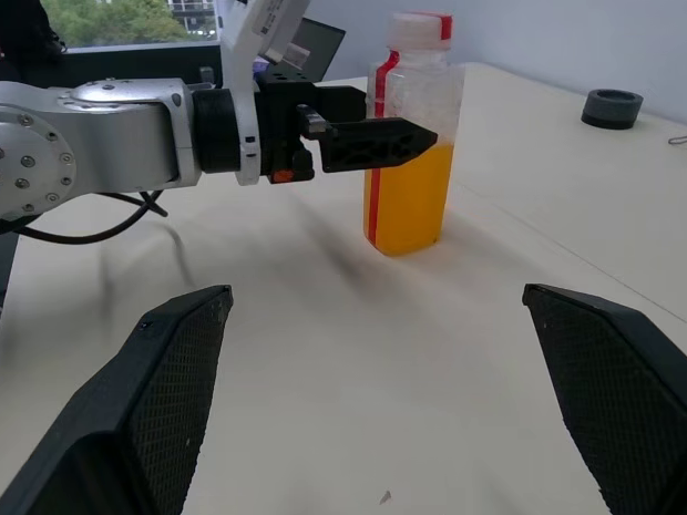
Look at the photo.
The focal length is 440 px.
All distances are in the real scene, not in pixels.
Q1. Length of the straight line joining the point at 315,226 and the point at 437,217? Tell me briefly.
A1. 10.8 centimetres

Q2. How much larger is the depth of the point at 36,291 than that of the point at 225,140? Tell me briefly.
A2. It's 6.3 centimetres deeper.

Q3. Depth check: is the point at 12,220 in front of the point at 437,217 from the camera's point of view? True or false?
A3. True.

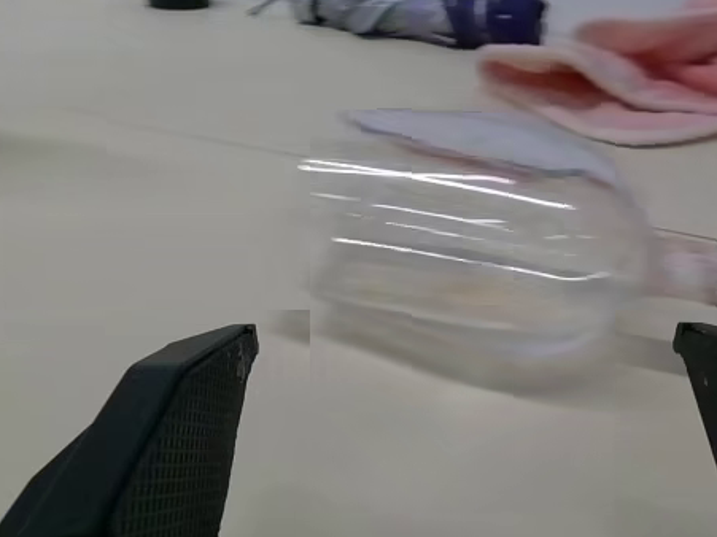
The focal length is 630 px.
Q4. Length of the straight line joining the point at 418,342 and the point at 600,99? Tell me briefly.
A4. 29.4 centimetres

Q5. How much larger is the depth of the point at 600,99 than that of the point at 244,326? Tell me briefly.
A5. It's 31.1 centimetres deeper.

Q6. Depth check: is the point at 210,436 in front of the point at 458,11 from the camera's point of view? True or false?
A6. True.

